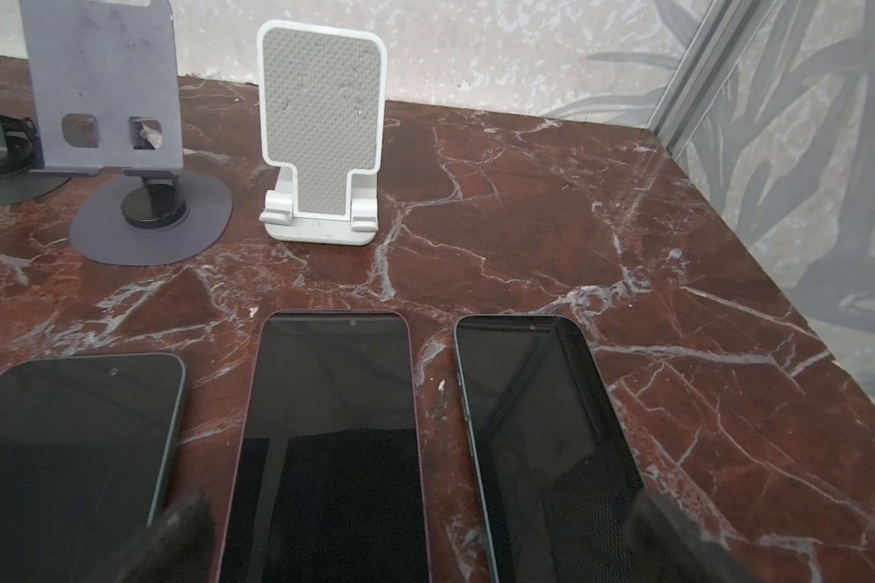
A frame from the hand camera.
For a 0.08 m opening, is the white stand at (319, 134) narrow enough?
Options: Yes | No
Yes
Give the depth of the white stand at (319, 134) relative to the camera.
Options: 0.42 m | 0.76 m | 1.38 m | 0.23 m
0.23 m
